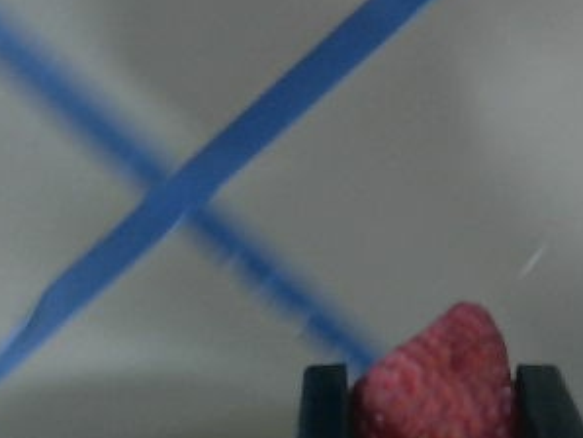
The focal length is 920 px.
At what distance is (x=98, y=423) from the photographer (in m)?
0.236

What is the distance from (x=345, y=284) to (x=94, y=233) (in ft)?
0.199

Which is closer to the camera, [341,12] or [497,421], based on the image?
[497,421]

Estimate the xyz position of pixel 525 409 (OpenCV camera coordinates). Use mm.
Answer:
(37, 30, 142)

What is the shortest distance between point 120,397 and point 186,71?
85 mm

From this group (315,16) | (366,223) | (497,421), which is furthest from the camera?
(366,223)

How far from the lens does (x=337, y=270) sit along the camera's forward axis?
0.736 ft

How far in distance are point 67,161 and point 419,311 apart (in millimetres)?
92

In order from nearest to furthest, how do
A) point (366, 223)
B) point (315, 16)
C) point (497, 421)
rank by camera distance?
1. point (497, 421)
2. point (315, 16)
3. point (366, 223)

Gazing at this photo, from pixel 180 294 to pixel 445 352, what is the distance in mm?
89

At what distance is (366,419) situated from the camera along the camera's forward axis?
5.84 inches

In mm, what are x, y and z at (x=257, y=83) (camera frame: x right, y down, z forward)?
(-8, -30, 205)

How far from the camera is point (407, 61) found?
20.5 centimetres

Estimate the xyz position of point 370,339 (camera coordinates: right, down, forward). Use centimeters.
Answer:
(2.0, 3.1, 23.3)

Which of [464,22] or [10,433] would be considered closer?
[464,22]

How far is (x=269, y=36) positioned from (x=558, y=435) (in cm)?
11.0

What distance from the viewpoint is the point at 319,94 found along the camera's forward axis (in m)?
0.207

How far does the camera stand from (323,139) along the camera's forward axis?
8.31 inches

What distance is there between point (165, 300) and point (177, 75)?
0.056 meters

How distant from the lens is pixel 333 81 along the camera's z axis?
206 millimetres

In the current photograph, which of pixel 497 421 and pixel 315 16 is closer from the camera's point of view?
pixel 497 421

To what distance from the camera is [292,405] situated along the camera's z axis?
23.9 cm

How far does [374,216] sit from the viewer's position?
219mm
